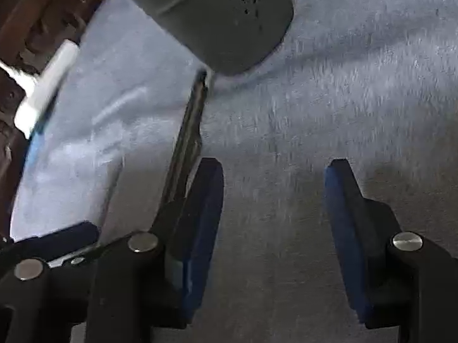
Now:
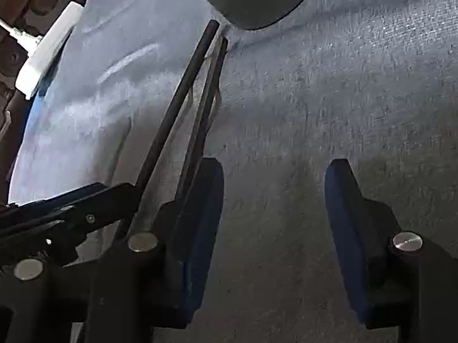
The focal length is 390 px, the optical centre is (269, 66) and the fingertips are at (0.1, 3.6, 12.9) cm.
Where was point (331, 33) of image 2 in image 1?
[299, 80]
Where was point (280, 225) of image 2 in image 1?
[262, 252]
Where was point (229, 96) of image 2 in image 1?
[209, 139]
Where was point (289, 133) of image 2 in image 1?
[261, 174]
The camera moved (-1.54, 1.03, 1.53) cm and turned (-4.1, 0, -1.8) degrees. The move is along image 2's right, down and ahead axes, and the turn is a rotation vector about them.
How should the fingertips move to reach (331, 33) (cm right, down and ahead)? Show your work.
Same point in image 1: (299, 80)
Lens distortion: small
Corrected for the turn = (299, 80) rotated by (4.1, 0, 1.8) degrees = (299, 53)
Shift in x = 299 - 331 = -32 px
Pixels from centre = 299 - 269 = 30 px
Depth = (focal length · move right - pixels from centre · move ahead) / shift = (390 · (-1.54) - 30 · 1.53) / (-32) = (-600.6 - 45.9) / (-32) = -646.5 / (-32) = 20.2 cm
Right of the camera = (x - centre x) · depth / focal length = (331 - 269) · 20.2 / 390 = 3.2 cm
Down from the camera = (y - centre y) · depth / focal length = (33 - 66) · 20.2 / 390 = -1.7 cm
From the fingertips = (right, down, depth) - fingertips = (3.2, -1.7, 20.2) - (0.1, 3.6, 12.9) = (3.1, -5.3, 7.3) cm
Between the fingers? no
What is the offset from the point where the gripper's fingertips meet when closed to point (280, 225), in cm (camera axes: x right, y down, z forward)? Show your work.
Same point in image 1: (262, 252)
Lens distortion: too large to triangulate
Depth by eye ≈ 15.6 cm
Right of the camera ≈ 0.5 cm
Down from the camera ≈ 6.8 cm
From the fingertips = (right, down, depth) - fingertips = (0.5, 6.8, 15.6) - (0.1, 3.6, 12.9) = (0.4, 3.2, 2.7) cm
Between the fingers? no
